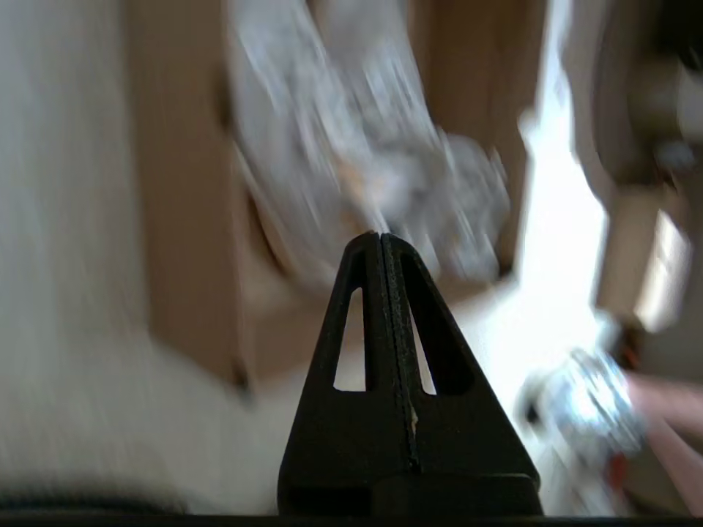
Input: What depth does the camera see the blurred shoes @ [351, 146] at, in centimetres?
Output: The camera sees the blurred shoes @ [351, 146] at a depth of 30.1 cm.
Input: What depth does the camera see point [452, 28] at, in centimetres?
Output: The camera sees point [452, 28] at a depth of 43.4 cm.
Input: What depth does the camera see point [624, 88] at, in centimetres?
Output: The camera sees point [624, 88] at a depth of 90.7 cm.
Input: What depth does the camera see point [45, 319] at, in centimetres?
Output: The camera sees point [45, 319] at a depth of 25.5 cm.
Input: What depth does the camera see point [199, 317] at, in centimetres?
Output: The camera sees point [199, 317] at a depth of 24.2 cm.
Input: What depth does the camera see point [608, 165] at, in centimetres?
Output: The camera sees point [608, 165] at a depth of 92.0 cm.
